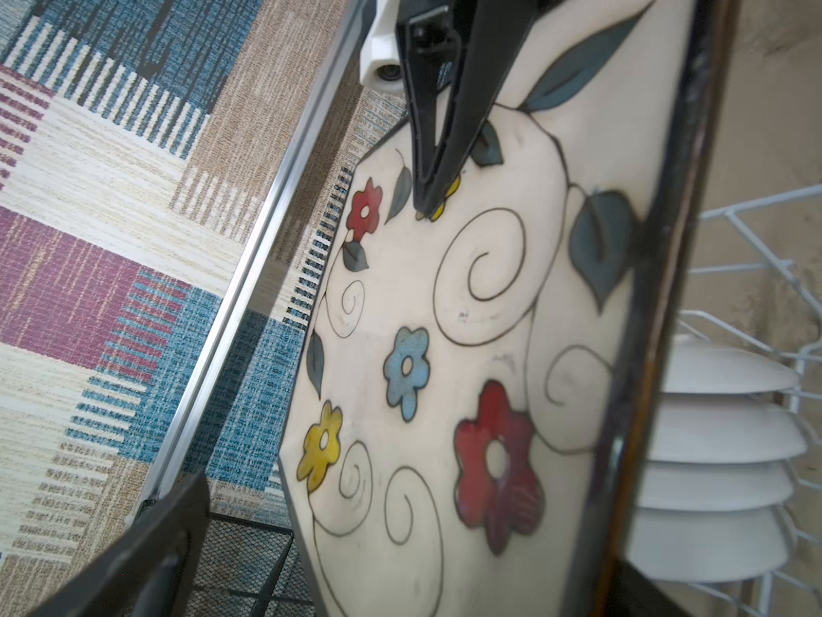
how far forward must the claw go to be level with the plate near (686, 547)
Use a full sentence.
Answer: Counting only the direction the gripper points, the plate near (686, 547) is ahead of the jaw tips by 0.029 meters.
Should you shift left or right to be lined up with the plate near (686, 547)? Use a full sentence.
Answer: Horizontally, the plate near (686, 547) is offset from the gripper to the right.
